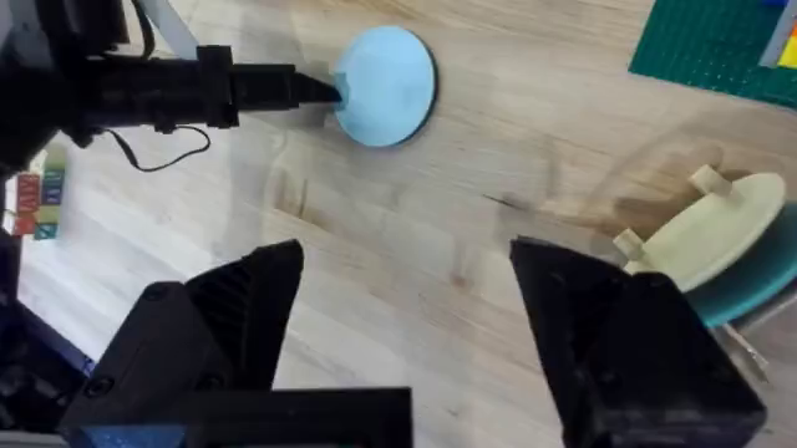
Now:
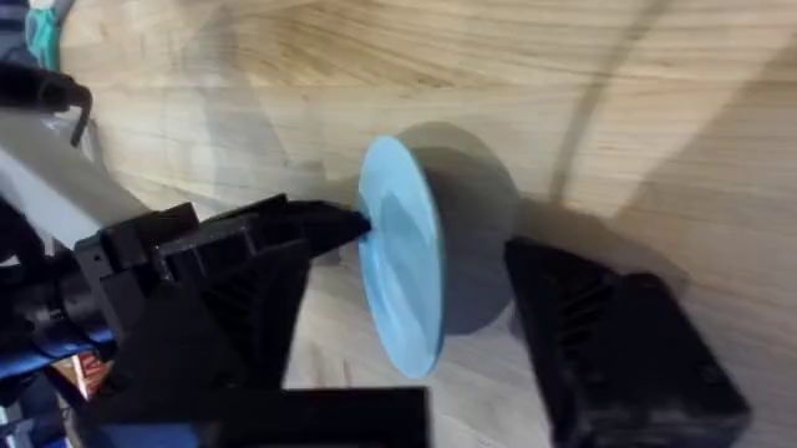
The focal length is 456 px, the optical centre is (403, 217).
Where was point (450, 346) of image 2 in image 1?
[380, 160]
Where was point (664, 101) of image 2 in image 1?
[501, 41]
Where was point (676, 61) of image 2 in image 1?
[508, 26]
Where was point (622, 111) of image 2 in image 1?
[486, 43]
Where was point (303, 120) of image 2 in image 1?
[319, 24]
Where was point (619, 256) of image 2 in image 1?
[473, 107]
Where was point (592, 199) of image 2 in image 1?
[467, 81]
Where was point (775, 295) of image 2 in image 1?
[524, 122]
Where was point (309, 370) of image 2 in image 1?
[273, 190]
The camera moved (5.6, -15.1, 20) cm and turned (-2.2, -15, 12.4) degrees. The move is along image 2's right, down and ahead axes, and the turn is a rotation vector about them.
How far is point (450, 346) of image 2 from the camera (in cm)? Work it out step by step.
Same point in image 1: (380, 160)
Lens distortion: small
Corrected for the turn = (380, 160) rotated by (2.2, 15, -12.4) degrees = (486, 134)
Disparity in y = 134 - 346 = -212 px
Pixels from centre = 134 - 217 = -83 px
Depth = (focal length * move down - pixels from centre * move ahead) / disparity = (456 * (-15.1) - (-83) * 20) / (-212) = (-6885.6 - (-1660)) / (-212) = -5225.6 / (-212) = 24.6 cm
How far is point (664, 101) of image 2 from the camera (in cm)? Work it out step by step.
Same point in image 1: (501, 41)
Lens distortion: small
Corrected for the turn = (501, 41) rotated by (2.2, 15, -12.4) degrees = (590, -28)
Disparity in y = -28 - 101 = -129 px
Pixels from centre = -28 - 217 = -245 px
Depth = (focal length * move down - pixels from centre * move ahead) / disparity = (456 * (-15.1) - (-245) * 20) / (-129) = (-6885.6 - (-4900)) / (-129) = -1985.6 / (-129) = 15.4 cm
